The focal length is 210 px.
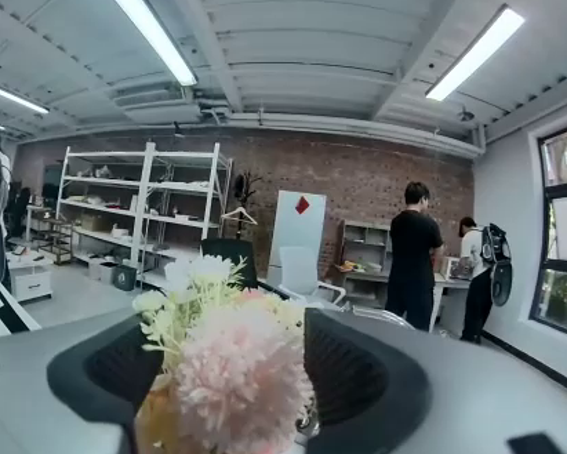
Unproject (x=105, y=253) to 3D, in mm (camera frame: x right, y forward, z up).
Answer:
(-2921, 2671, -514)

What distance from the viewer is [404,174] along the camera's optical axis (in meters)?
2.944

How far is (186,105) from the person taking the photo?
230.6 cm

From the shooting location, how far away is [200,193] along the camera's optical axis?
2838 millimetres

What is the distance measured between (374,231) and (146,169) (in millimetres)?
3197

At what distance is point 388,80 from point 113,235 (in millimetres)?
4037

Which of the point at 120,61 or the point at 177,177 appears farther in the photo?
the point at 177,177

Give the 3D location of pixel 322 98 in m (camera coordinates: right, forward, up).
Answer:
(0.594, 2.589, 1.721)

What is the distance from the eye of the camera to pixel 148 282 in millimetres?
2311

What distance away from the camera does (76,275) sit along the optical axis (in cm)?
194.1

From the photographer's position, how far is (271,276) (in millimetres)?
2308

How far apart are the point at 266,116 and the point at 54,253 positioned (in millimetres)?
3977

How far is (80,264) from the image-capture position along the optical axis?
7.519ft

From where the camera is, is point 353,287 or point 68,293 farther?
point 353,287

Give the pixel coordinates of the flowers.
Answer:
[236, 398]

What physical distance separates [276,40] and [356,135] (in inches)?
67.59

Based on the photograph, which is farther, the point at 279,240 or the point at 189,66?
the point at 279,240

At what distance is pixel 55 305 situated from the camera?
1224 mm
